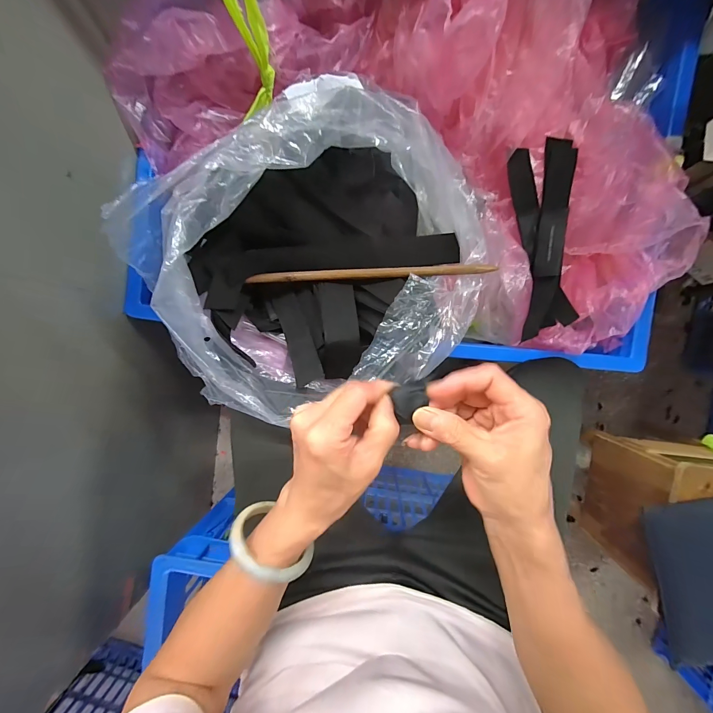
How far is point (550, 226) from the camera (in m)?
0.506
